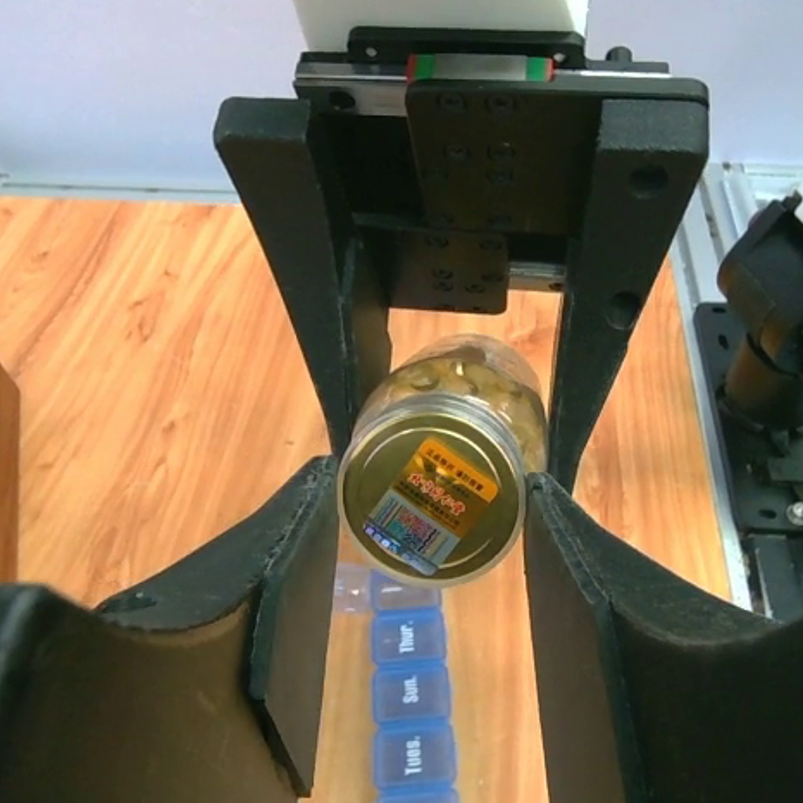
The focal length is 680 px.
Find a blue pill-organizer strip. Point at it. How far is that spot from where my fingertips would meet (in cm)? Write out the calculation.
Where the fingertips would meet: pixel (441, 479), depth ≈ 14.9 cm
Blue pill-organizer strip: pixel (412, 746), depth ≈ 31.8 cm
Ahead = object depth - fingertip depth = 31.8 - 14.9 = 16.9 cm
Right of the fingertips ≈ -1.5 cm
Down from the fingertips ≈ 14.8 cm
Total distance = sqrt(ahead^2 + right^2 + down^2) = sqrt(16.9^2 + (-1.5)^2 + 14.8^2) = 22.5 cm
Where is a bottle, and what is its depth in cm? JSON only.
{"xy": [447, 441], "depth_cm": 13.5}
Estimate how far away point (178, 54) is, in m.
0.628
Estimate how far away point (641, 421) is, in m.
0.468
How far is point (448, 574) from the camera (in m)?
0.141
